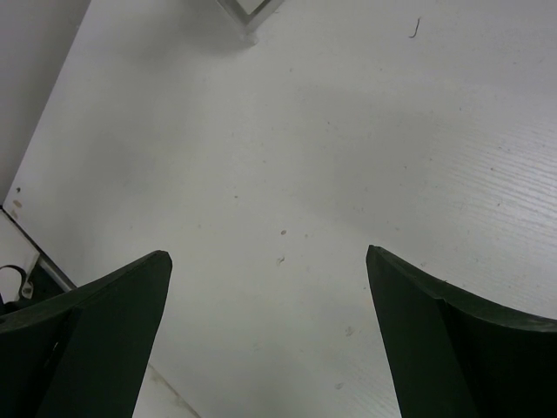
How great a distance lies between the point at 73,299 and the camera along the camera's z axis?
9.0 cm

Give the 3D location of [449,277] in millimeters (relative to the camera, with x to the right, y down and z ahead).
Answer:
(131, 51, 264)

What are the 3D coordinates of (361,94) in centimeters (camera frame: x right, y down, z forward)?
(7.7, -11.0, 32.3)

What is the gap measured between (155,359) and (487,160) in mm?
385

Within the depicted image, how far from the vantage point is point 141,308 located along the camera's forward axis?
0.386 ft

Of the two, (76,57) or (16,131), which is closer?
(76,57)

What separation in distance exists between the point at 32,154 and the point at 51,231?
0.17 metres

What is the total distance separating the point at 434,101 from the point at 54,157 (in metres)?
0.57

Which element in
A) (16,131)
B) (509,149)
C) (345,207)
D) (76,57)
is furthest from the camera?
(16,131)

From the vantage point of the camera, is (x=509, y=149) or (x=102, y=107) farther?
(x=102, y=107)

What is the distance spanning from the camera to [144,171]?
0.45m

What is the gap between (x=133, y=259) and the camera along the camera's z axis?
42.9 cm

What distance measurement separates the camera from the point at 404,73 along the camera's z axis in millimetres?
307

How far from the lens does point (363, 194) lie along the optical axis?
0.31 metres

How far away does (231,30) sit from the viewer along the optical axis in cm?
41.6

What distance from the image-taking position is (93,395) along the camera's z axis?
88 millimetres

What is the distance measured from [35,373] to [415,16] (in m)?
0.36

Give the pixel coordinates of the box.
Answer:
(253,8)
